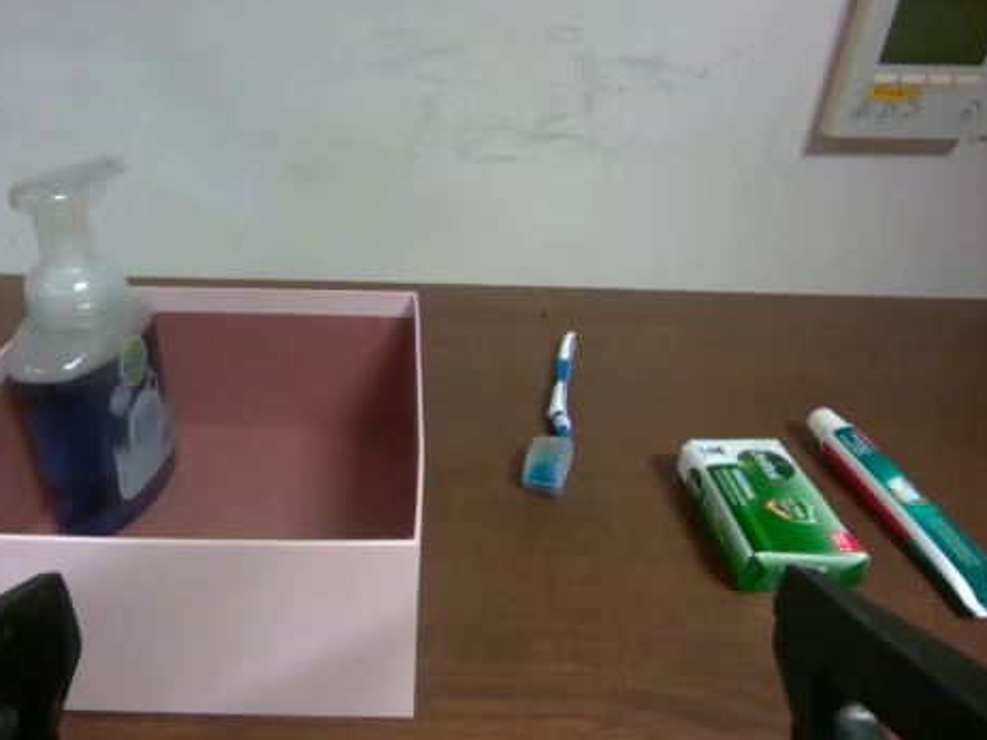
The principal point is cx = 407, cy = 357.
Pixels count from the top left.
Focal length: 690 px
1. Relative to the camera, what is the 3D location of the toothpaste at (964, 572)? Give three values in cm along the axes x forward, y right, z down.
31.6, 25.7, 9.9
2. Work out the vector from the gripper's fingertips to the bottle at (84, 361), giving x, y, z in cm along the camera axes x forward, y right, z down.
20.2, -13.9, -3.3
